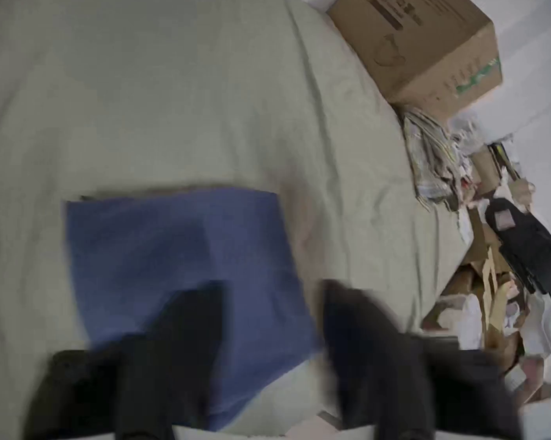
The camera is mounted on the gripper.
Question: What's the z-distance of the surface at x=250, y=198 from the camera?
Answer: Estimated at 9.6 inches.

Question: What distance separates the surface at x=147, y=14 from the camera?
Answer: Roughly 9.1 inches.

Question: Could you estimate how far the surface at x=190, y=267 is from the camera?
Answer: I'd say 7.1 inches.

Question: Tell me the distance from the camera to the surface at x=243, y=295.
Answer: It's roughly 8.3 inches from the lens.

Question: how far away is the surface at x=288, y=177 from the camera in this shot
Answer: It's roughly 11.4 inches from the lens.

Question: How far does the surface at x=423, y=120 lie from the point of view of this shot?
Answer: I'd say 22.9 inches.

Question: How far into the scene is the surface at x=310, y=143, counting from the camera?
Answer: About 13.0 inches from the camera.

